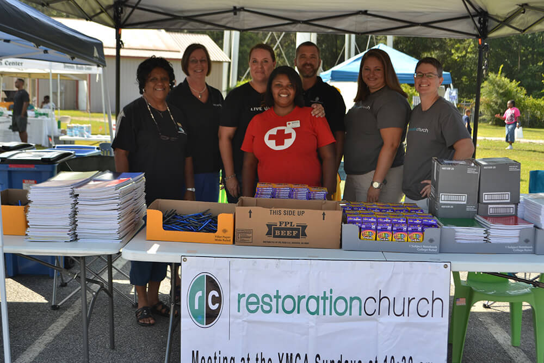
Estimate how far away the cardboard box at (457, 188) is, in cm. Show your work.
Opposite edges: (453, 160), (453, 218)
Actual size ≈ 30.0 cm
Size in pixels = 218 - 160 = 58 px
Focal length ≈ 500 px
Depth = focal length · actual size / size in pixels = 500 · 30.0 / 58 = 258.6 cm
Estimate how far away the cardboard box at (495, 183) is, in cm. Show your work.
Opposite edges: (497, 157), (497, 204)
Actual size ≈ 24.1 cm
Size in pixels = 204 - 157 = 47 px
Depth = focal length · actual size / size in pixels = 500 · 24.1 / 47 = 256.4 cm
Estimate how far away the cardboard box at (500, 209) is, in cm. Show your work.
Opposite edges: (477, 210), (517, 210)
Actual size ≈ 20.9 cm
Size in pixels = 517 - 477 = 40 px
Depth = focal length · actual size / size in pixels = 500 · 20.9 / 40 = 261.2 cm
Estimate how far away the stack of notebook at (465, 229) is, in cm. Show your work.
Opposite edges: (440, 229), (486, 230)
Actual size ≈ 22.0 cm
Size in pixels = √((486 - 440)² + (230 - 229)²) = 46 px
Depth = focal length · actual size / size in pixels = 500 · 22.0 / 46 = 239.1 cm
